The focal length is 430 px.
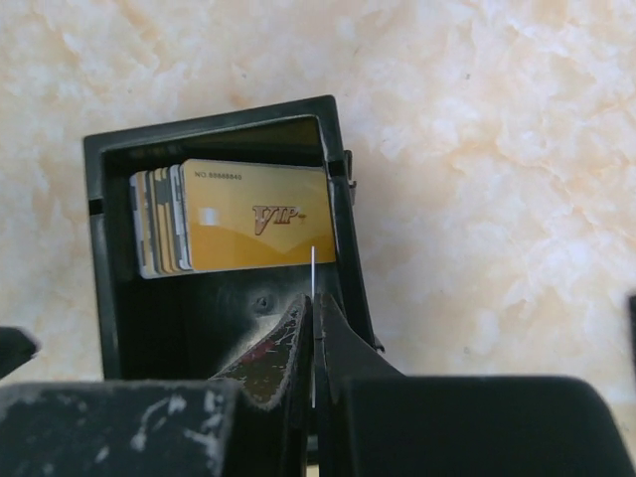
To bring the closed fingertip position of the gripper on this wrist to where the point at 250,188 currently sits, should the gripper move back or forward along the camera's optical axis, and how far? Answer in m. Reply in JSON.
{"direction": "forward", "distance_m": 0.076}

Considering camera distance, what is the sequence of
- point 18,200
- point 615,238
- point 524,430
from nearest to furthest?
point 524,430, point 615,238, point 18,200

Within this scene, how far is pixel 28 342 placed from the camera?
0.557 ft

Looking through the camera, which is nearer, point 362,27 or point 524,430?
point 524,430

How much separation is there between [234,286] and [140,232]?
0.073m

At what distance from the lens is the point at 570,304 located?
0.829 ft

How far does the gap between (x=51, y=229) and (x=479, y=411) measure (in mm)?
308

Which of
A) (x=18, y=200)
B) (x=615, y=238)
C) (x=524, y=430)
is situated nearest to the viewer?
(x=524, y=430)

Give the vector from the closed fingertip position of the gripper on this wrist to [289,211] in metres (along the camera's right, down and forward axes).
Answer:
(-0.015, -0.036, 0.087)

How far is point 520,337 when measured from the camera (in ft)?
0.829

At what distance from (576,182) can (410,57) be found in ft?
0.427

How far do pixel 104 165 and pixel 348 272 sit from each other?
12.2 cm

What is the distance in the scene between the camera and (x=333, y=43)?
279mm

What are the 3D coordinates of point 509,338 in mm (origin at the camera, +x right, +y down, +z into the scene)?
(115, 60, 253)

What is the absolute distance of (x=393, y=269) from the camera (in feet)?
0.859

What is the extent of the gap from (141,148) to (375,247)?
0.141 meters

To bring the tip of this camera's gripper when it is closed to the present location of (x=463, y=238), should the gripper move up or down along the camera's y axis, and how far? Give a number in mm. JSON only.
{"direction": "up", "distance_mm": 22}

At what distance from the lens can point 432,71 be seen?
10.74 inches

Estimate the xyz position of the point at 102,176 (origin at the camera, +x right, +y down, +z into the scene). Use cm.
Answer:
(-9.8, -2.8, 19.8)

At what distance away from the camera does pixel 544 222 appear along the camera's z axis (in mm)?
259

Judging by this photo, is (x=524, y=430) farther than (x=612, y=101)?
No

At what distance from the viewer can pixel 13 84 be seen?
29.1cm

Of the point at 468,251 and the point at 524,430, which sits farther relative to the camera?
the point at 468,251

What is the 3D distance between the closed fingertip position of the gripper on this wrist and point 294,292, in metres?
0.116

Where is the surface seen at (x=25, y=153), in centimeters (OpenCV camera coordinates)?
(-19.3, -5.6, 28.5)

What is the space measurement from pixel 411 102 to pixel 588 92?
111 millimetres

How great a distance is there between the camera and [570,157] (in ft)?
0.858
